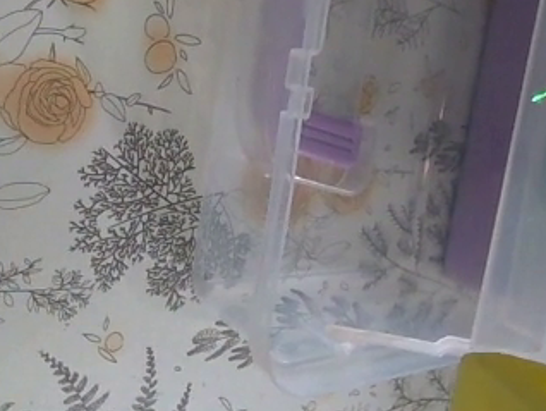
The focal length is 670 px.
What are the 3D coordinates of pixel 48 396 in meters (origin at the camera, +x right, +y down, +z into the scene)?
(-0.077, 0.065, 0.226)

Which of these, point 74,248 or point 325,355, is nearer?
point 74,248

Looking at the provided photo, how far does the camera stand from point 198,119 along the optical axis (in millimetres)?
240

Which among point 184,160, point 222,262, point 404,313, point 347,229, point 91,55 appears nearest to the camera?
point 91,55

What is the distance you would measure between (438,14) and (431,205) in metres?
0.094

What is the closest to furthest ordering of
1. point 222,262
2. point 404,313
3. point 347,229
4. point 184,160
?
point 184,160, point 222,262, point 347,229, point 404,313

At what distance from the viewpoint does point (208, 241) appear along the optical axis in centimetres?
25.7

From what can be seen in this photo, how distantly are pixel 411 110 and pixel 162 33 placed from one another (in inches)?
5.62

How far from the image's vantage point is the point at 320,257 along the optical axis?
11.92 inches

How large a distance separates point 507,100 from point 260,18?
145 millimetres

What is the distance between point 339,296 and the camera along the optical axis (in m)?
0.318

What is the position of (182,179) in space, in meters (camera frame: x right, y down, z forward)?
(-0.033, -0.009, 0.242)

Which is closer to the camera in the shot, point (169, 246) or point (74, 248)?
point (74, 248)

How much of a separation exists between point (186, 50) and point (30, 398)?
130 millimetres

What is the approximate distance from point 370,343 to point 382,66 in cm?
13.5

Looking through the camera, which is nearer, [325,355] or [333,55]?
[333,55]

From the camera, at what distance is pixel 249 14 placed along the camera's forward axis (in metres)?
0.245

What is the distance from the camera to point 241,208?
0.866 feet

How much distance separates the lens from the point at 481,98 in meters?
0.347

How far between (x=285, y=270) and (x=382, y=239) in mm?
61

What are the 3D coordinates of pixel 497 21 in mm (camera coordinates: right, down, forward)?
(109, -91, 339)

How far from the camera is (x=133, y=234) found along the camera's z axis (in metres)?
0.233

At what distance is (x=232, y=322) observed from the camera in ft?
0.906
